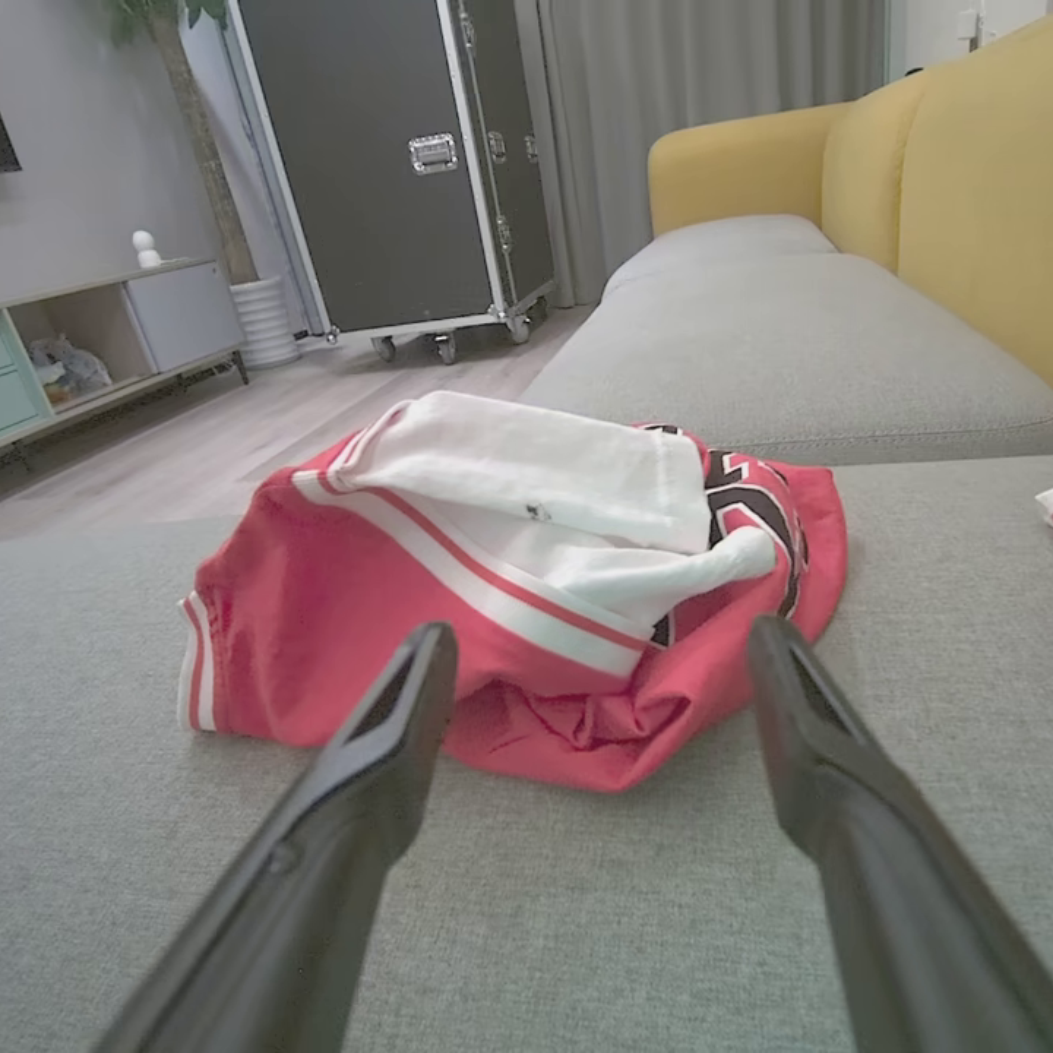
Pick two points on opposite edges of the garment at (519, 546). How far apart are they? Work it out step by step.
Actual size ≈ 12.2 cm
Edges: (487, 768), (540, 410)
Apparent size = √((540 − 487)² + (768 − 410)²) = 362 px
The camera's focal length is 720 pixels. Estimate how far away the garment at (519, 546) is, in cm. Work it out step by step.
Depth = focal length × actual size ÷ apparent size = 720 × 12.2 ÷ 362 = 24.3 cm
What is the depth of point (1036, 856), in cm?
19.5
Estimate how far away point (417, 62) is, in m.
2.29
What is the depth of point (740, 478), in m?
0.29
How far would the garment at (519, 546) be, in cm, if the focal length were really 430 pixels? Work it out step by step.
Depth = focal length × actual size ÷ apparent size = 430 × 12.2 ÷ 362 = 14.5 cm
